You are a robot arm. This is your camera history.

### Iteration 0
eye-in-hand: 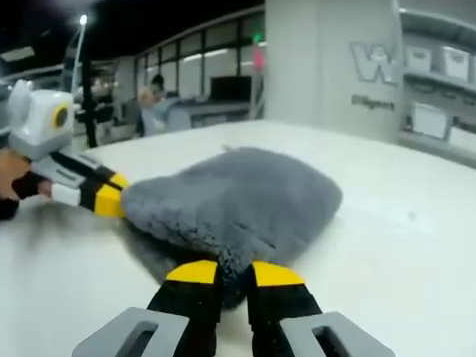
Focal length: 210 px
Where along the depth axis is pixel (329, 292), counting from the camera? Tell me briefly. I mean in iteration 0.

Estimated at 0.5ft.

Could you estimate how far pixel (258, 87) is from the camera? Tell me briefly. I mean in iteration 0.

Estimated at 10.0ft.


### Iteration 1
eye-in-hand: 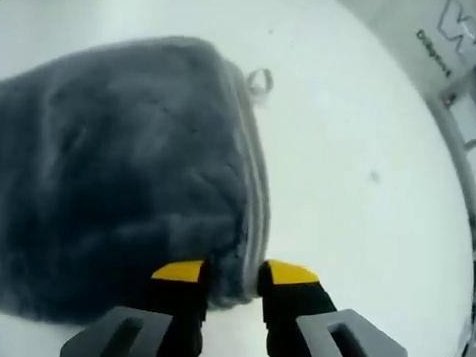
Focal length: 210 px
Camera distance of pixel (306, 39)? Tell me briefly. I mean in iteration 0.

Close to 7.5ft.

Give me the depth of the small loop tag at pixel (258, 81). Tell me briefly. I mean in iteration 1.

Close to 0.6ft.


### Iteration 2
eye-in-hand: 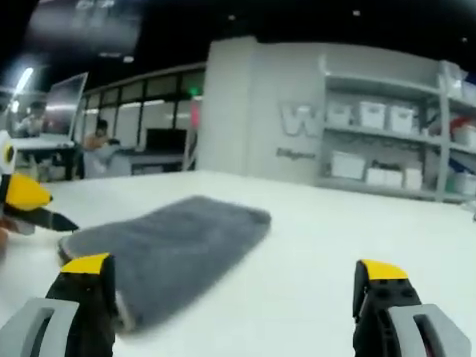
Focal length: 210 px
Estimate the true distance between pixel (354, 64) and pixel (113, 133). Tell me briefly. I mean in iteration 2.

Roughly 16.8ft.

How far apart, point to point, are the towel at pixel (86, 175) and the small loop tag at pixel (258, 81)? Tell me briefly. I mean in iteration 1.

Looks like 0.6ft.

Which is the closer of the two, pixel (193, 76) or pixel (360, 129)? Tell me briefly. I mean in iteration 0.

Pixel (360, 129).

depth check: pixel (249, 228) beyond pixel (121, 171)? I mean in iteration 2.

No.

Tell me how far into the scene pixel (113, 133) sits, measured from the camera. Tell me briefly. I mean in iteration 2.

14.6ft or so.

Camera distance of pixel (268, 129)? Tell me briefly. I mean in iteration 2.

Depth: 8.7ft.

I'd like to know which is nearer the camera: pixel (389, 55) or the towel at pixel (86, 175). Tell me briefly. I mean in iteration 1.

The towel at pixel (86, 175) is in front.

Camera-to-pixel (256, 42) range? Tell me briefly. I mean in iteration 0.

10.3ft or so.

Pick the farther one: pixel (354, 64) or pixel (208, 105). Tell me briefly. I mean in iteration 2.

Pixel (208, 105) is the more distant one.

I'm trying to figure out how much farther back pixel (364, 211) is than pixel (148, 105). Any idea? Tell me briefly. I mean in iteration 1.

Just about 0.2ft.

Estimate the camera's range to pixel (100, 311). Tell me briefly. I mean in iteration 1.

It's about 0.3ft away.

